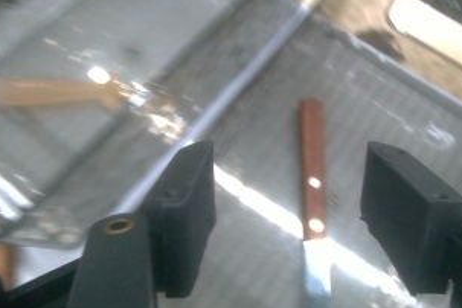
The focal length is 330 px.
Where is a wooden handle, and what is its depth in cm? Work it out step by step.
Position in the image: (311, 110)
Endpoints: (311, 99), (314, 238)
Span in the image = √((314 - 311)² + (238 - 99)²) = 139 px
Actual span ≈ 9.3 cm
Depth = focal length · actual span / span in the image = 330 · 9.3 / 139 = 22.1 cm
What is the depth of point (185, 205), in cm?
7.1
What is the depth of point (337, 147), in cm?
24.0
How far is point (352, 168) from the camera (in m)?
0.235
